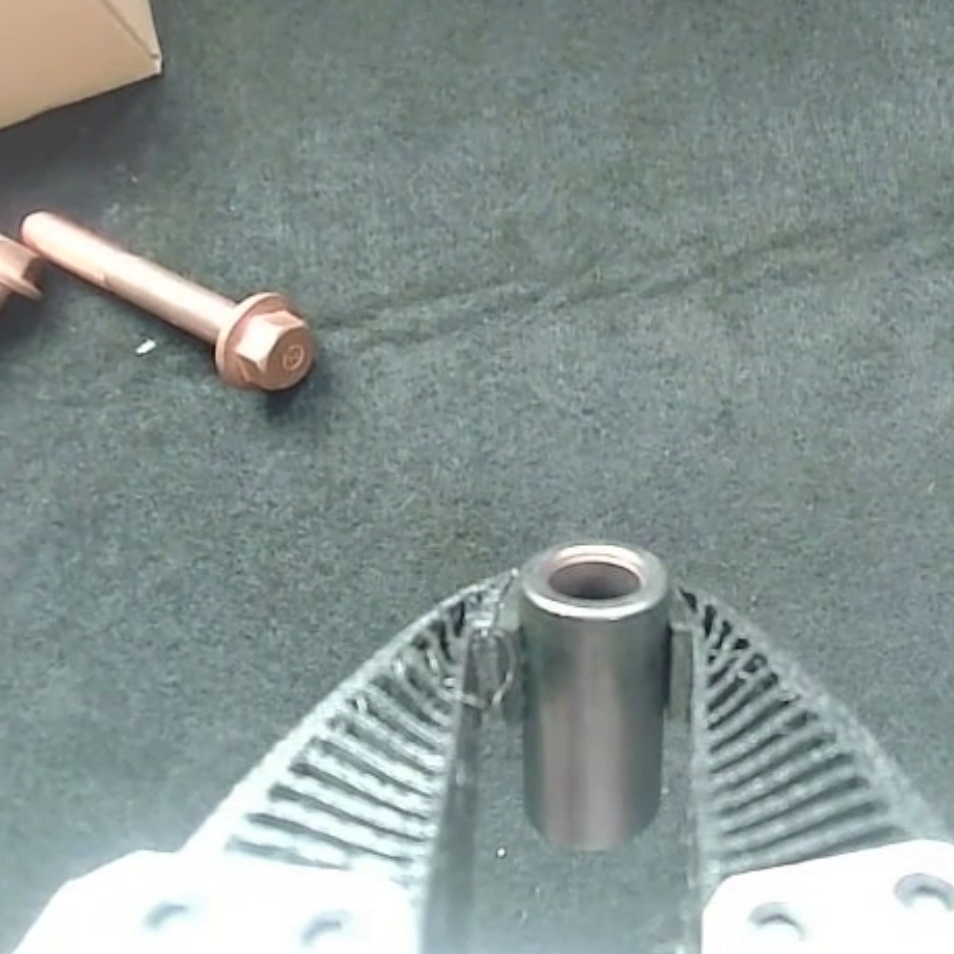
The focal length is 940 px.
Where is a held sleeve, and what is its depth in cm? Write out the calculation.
Position in the image: (596, 728)
Endpoints: (595, 544), (595, 849)
Size in pixels = 849 − 544 = 305 px
True size ≈ 4.1 cm
Depth = focal length × true size / size in pixels = 940 × 4.1 / 305 = 12.6 cm
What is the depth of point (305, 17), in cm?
22.8
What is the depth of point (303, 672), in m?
0.19
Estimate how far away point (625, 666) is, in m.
0.12
